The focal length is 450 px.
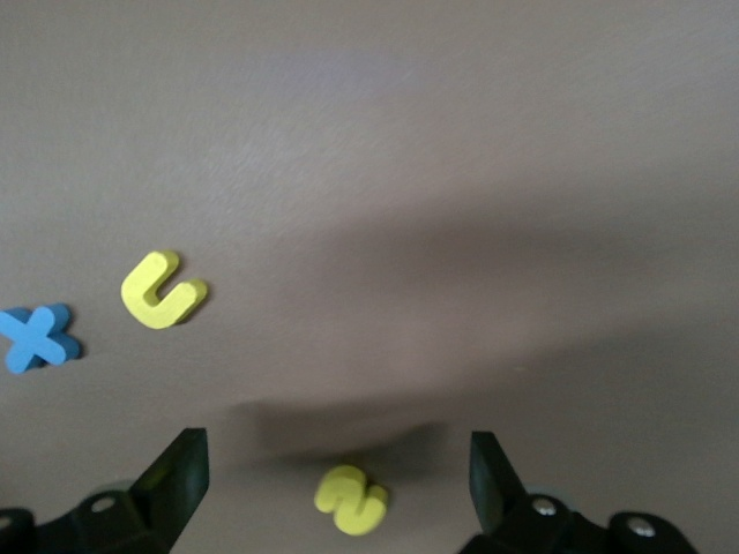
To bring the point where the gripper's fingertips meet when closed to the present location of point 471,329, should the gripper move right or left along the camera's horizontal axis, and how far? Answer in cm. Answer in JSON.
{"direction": "right", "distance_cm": 4.6}

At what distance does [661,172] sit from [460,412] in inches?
4.21

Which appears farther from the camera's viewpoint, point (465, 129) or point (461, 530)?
point (461, 530)

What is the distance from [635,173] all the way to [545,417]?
9.0 cm

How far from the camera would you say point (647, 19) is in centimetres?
14.0

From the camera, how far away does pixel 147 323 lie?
0.518 feet

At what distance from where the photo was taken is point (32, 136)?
158 millimetres

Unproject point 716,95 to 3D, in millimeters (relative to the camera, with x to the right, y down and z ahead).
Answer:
(110, -59, 142)

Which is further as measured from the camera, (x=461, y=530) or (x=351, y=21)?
(x=461, y=530)

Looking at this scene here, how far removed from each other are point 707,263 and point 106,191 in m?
0.211

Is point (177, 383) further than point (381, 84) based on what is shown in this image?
Yes

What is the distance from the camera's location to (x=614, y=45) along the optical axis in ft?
0.464

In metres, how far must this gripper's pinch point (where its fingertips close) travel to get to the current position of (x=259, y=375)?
0.039

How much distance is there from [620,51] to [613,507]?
16.1cm

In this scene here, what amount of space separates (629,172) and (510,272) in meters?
0.051

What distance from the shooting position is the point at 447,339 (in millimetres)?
160

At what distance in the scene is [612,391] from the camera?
15.9 centimetres

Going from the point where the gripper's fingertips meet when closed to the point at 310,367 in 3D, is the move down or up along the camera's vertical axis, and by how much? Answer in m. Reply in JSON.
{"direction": "up", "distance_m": 0.027}

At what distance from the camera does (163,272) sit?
15.4 centimetres

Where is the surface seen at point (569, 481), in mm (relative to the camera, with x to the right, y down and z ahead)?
(74, 76, 165)

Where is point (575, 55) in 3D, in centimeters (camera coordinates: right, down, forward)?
(6.6, -7.2, 14.3)

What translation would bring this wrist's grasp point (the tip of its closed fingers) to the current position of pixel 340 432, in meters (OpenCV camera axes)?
(-0.001, -0.002, 0.004)

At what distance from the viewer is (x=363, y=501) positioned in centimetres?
16.5

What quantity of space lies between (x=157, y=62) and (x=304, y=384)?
0.124 meters

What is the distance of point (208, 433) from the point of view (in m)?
0.172
